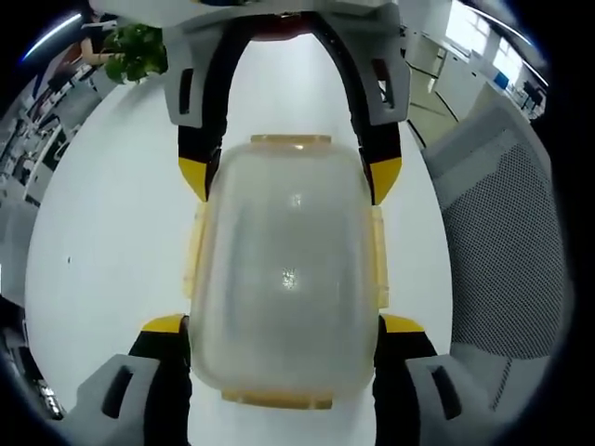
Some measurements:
Which object lies further away from the lens, point (443, 266) or point (381, 167)? Format: JSON
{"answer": "point (443, 266)"}

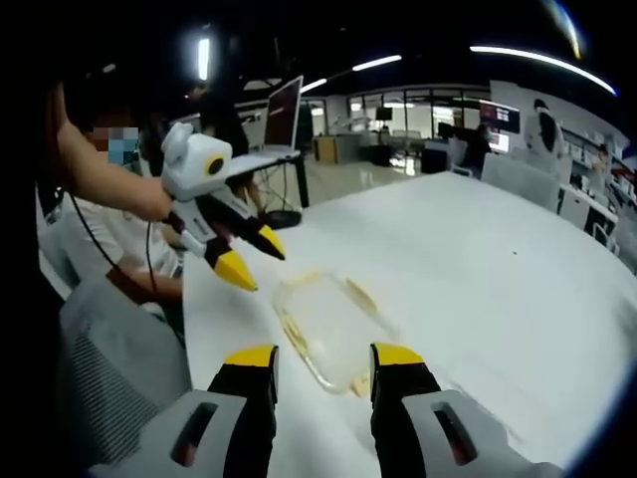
Which object lies further away from the lens, point (210, 329) or point (252, 166)? Format: JSON
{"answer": "point (252, 166)"}

